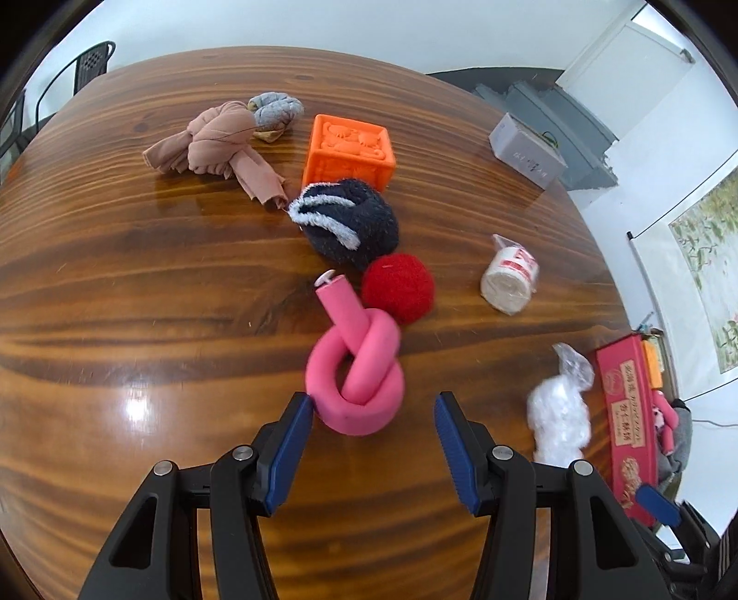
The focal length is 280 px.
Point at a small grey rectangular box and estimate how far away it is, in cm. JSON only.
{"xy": [516, 144], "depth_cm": 30.3}
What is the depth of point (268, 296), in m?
0.15
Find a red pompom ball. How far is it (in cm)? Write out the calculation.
Pixel: (398, 284)
Endpoints: (366, 269), (432, 303)
Apparent size = √((432 - 366)² + (303 - 269)²) = 74 px
True size ≈ 3.9 cm
Depth = focal length · true size / apparent size = 280 · 3.9 / 74 = 14.8 cm
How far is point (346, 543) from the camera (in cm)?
11.5
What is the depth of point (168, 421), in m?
0.11
